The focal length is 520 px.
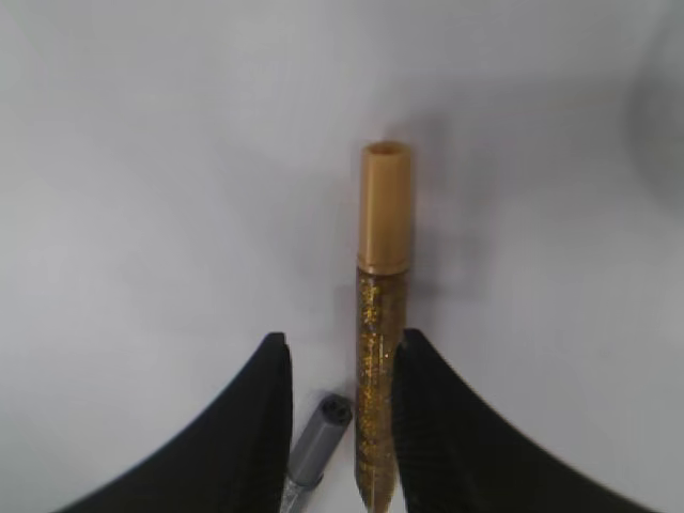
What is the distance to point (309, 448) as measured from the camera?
170 mm

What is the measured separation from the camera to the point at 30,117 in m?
0.15

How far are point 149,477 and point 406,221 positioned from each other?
0.284 feet

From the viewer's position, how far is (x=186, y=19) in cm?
12.9

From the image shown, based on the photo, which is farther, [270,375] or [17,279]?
[17,279]

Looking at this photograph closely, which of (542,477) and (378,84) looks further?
(378,84)

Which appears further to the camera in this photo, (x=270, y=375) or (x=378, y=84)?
(x=378, y=84)

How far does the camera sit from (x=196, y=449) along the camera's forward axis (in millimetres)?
73

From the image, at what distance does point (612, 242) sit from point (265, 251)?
0.311 feet

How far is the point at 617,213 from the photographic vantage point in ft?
0.44

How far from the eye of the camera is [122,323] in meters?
0.18

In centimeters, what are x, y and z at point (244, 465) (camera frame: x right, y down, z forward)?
(-1.3, 3.0, 6.9)

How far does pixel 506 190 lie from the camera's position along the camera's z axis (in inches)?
5.33

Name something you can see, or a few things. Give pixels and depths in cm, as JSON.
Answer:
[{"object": "gold glitter glue", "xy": [378, 322], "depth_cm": 14.3}, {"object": "silver glue", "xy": [317, 433], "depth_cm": 16.6}]

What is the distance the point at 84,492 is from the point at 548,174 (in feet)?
0.73

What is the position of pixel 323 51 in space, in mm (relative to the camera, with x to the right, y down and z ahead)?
(-5, -45, 127)

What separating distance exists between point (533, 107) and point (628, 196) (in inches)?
1.32

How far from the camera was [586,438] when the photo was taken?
0.17m
